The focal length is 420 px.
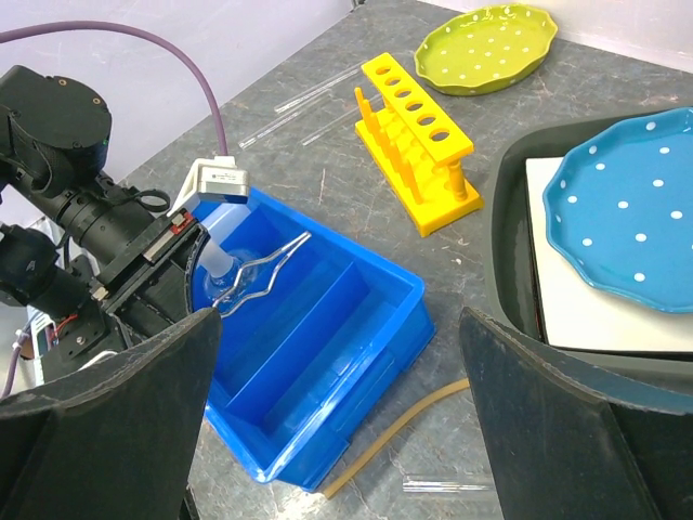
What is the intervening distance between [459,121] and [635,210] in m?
0.271

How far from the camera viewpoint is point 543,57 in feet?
1.793

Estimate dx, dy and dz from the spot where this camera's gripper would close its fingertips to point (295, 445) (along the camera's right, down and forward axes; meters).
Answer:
(-0.034, 0.114, 0.159)

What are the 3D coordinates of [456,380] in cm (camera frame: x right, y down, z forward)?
(10.0, 10.7, 37.8)

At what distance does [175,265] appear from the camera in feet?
1.112

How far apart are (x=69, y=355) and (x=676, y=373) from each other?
64.7 cm

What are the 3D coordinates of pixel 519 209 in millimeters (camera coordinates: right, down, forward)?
(181, -53, 436)

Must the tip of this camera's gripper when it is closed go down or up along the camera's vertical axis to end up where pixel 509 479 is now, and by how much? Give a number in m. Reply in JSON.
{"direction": "down", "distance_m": 0.035}

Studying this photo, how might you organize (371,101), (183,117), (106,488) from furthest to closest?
(183,117) > (371,101) > (106,488)

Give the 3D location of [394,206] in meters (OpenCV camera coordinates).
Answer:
(0.061, -0.067, 0.520)

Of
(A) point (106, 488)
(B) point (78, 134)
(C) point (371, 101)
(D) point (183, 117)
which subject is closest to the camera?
(A) point (106, 488)

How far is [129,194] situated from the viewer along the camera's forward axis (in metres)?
0.356

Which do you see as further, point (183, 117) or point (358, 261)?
point (183, 117)

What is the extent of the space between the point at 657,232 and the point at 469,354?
296mm

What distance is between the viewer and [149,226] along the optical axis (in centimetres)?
33.4

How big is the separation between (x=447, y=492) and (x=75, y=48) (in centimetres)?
84.9

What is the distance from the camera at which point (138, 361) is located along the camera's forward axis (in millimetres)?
96

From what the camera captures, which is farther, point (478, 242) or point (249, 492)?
point (478, 242)

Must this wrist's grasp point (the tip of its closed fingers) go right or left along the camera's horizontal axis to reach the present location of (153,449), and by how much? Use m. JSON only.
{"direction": "left", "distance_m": 0.042}

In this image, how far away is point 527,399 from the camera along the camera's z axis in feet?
0.312

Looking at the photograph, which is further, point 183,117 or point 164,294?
point 183,117

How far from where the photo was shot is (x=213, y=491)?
1.307 feet

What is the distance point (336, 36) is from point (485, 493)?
0.801m

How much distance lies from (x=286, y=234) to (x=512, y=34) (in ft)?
1.462

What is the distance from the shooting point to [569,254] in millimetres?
346

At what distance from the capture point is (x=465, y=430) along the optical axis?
35.2cm

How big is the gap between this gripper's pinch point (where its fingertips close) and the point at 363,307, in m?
0.300
